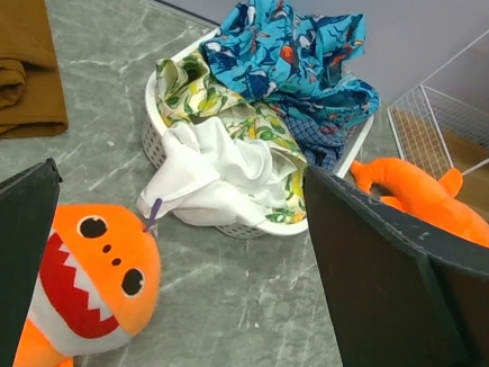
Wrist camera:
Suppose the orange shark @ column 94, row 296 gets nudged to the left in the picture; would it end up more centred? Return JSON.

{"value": "no"}

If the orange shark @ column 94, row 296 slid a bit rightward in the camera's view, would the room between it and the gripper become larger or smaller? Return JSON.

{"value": "smaller"}

